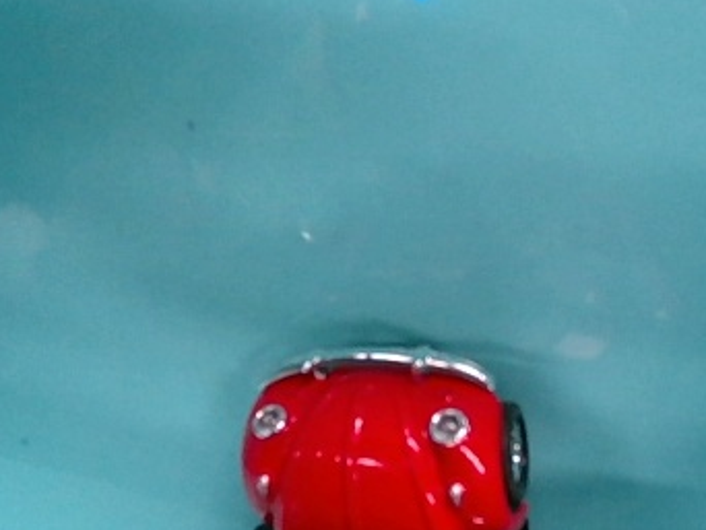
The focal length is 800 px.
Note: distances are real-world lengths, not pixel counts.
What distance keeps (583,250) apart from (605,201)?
0.034ft

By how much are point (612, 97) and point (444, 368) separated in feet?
0.188

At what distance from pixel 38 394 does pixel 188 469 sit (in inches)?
1.35

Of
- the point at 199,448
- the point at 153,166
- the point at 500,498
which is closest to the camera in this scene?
the point at 500,498

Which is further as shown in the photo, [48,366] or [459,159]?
[48,366]

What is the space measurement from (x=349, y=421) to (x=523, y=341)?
0.042 meters

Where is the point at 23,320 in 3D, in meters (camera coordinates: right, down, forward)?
(-0.065, 0.011, 0.167)

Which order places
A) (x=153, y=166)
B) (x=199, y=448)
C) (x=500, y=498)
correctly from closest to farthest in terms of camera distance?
(x=500, y=498) → (x=153, y=166) → (x=199, y=448)

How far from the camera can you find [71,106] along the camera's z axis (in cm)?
15.1

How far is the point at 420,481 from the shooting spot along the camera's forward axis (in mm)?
130

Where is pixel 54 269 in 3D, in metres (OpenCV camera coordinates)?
(-0.057, 0.001, 0.162)

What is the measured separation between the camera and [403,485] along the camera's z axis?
0.427 ft

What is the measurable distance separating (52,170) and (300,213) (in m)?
0.046

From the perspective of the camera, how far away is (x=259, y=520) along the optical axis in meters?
0.178

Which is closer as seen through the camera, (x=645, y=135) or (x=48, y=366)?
(x=645, y=135)

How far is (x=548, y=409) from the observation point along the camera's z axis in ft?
0.530

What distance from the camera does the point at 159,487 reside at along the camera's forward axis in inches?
7.00

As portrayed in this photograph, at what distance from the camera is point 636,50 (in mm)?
135

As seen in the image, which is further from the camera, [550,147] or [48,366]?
[48,366]

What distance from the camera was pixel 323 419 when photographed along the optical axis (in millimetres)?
136

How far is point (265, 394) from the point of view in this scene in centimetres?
14.5

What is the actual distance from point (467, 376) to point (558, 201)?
0.121 feet

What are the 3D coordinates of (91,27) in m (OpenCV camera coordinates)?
(-0.045, -0.041, 0.146)
